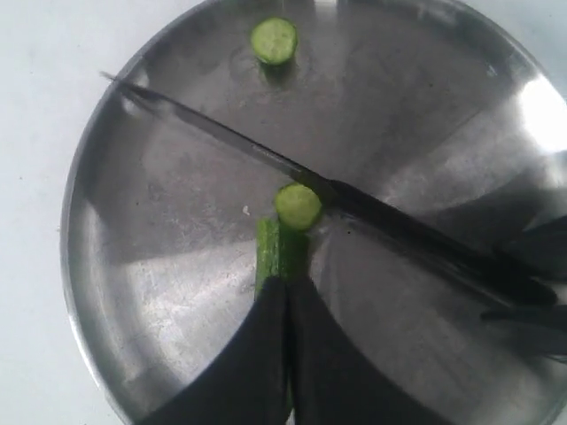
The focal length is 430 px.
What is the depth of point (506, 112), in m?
0.228
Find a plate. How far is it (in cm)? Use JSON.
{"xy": [177, 292], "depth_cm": 21.1}
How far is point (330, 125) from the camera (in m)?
0.226
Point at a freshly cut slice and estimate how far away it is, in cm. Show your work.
Pixel: (298, 206)
Edges: (280, 189), (314, 222)
Span in pixels = sqrt((314 - 280)**2 + (222 - 189)**2) = 47 px
Physical span ~ 2.3 cm
Depth = focal length * physical span / span in pixels = 430 * 2.3 / 47 = 21.0 cm
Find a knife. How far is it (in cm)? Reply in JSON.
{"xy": [354, 199], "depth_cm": 21.8}
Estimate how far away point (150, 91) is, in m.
0.224
